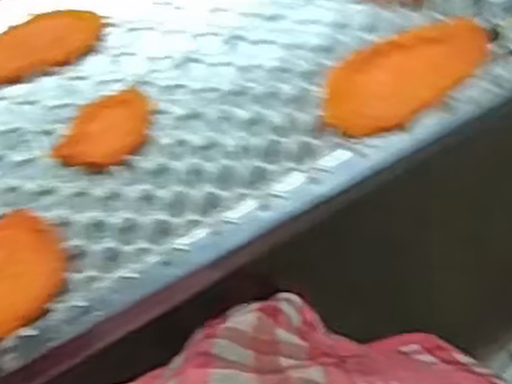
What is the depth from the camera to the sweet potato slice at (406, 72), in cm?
50.9
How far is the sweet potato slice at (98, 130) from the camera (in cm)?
48.9
